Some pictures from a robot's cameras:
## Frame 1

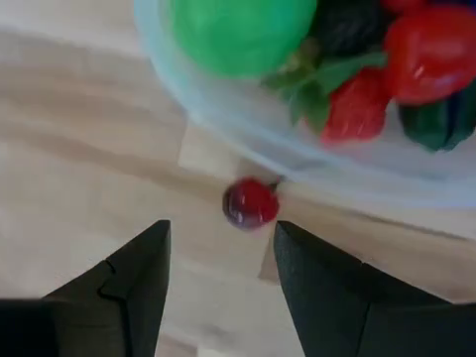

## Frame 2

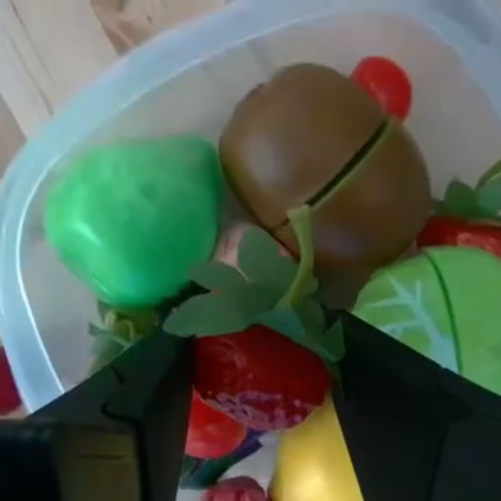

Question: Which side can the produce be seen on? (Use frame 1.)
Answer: right

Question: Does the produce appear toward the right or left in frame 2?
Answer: left

